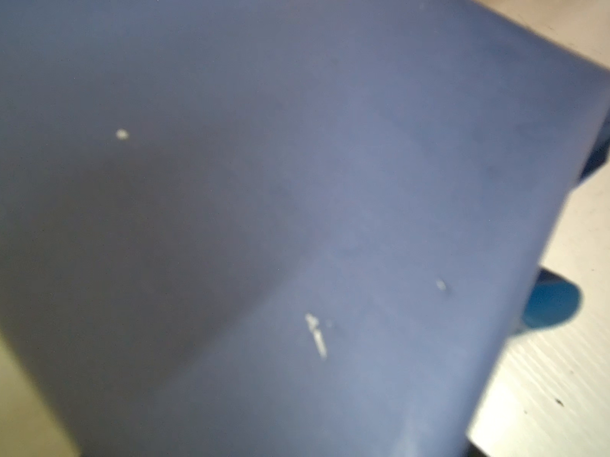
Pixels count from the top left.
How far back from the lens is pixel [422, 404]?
Roughly 0.049 m from the viewpoint.
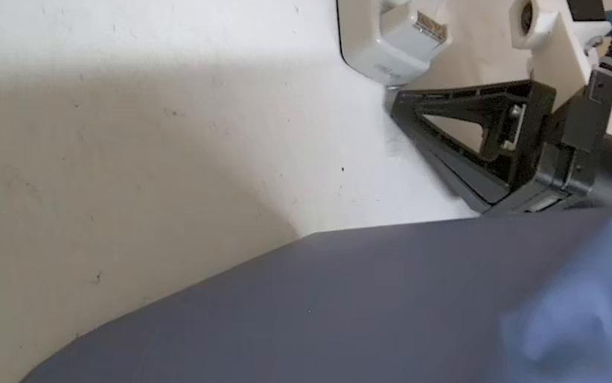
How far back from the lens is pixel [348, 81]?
Roughly 0.279 m from the viewpoint.
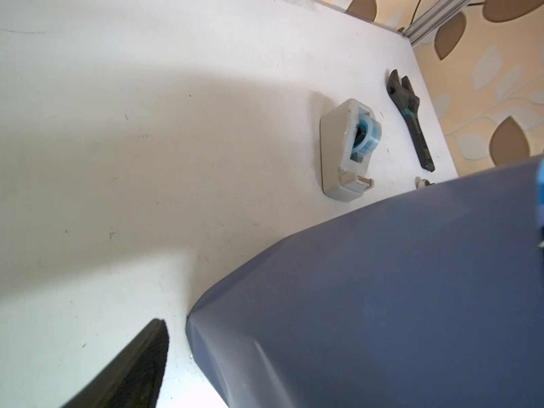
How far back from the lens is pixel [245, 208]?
Roughly 0.240 m from the viewpoint.
